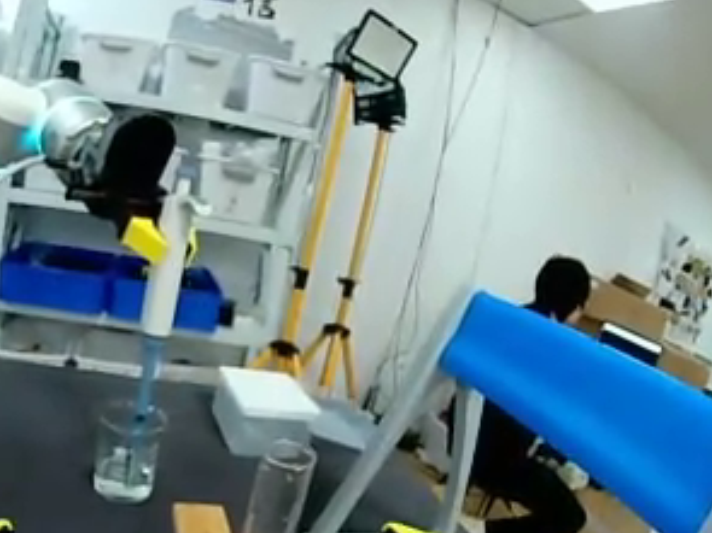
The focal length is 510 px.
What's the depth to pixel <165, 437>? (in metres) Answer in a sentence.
The depth is 0.55 m.
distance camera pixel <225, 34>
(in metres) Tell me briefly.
2.23 m from the camera.
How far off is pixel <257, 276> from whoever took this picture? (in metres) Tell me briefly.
Depth: 2.47 m.
